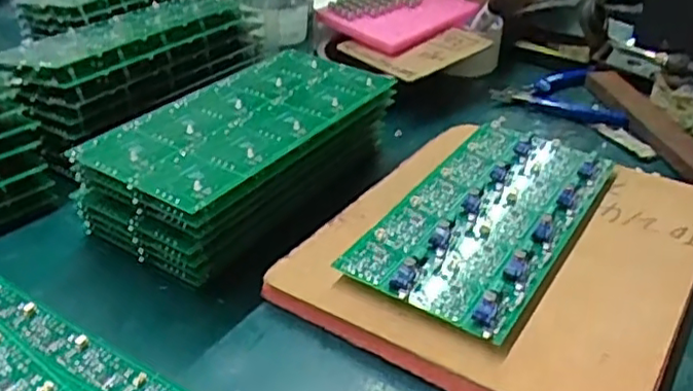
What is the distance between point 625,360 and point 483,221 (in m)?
0.124

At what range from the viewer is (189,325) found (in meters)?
0.390

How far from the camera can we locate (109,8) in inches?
27.04

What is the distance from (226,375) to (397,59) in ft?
1.284

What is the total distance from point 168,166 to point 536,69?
492 millimetres

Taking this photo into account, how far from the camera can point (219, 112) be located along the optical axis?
465 mm

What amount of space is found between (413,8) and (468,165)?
13.97 inches

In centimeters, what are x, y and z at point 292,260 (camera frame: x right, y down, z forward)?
(-3.4, 4.1, 41.2)

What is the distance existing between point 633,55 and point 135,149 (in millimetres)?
517

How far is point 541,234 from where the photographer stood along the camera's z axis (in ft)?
1.362

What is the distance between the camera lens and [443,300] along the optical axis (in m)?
0.366

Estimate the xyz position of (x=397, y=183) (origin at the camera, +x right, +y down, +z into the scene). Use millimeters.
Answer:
(39, -9, 504)

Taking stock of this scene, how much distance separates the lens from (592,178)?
48.3 cm

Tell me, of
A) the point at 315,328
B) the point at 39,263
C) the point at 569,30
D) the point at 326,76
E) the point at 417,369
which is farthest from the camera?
the point at 569,30

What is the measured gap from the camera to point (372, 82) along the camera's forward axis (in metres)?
0.519

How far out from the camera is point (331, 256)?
1.349ft

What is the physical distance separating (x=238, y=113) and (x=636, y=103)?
0.395 m

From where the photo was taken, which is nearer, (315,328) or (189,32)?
(315,328)

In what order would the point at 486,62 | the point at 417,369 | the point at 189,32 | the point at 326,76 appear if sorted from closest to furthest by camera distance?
the point at 417,369 → the point at 326,76 → the point at 189,32 → the point at 486,62

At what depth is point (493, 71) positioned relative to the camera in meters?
0.735

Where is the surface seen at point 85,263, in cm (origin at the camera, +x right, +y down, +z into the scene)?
(-17.2, 4.5, 43.5)

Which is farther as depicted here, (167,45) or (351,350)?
(167,45)

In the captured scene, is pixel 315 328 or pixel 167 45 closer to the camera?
pixel 315 328
